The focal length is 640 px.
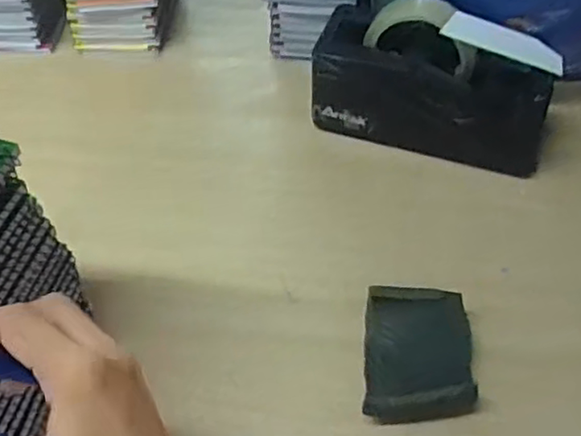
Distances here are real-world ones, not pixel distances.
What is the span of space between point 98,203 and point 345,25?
267 millimetres

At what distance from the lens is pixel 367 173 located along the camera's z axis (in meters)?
0.59

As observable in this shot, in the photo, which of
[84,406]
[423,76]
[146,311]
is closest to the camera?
[84,406]

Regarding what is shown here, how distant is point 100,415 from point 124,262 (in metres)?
0.28

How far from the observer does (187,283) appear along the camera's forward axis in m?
0.52

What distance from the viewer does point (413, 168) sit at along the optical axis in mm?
579

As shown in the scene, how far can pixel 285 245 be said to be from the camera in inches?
21.11

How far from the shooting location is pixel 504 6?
0.54 metres

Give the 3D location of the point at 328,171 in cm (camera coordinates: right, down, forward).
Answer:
(3.5, -4.3, 59.5)

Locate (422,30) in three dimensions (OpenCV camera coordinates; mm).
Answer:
(109, -155, 529)

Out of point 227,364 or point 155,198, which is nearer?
point 227,364

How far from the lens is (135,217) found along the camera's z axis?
1.806 feet

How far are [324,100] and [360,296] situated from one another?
19.4cm

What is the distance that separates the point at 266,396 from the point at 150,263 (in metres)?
0.15

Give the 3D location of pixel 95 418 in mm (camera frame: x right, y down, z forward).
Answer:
(-76, 78, 252)

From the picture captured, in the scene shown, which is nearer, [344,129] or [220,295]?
[220,295]

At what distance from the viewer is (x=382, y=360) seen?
1.478 feet

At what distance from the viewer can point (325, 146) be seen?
613 millimetres

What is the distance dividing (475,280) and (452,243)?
0.04 meters

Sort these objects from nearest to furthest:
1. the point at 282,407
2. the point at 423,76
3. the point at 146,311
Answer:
the point at 282,407 → the point at 146,311 → the point at 423,76

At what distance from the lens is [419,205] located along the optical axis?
1.852ft

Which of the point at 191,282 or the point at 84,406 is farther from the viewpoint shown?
the point at 191,282

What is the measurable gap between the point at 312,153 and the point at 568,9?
25.2 cm
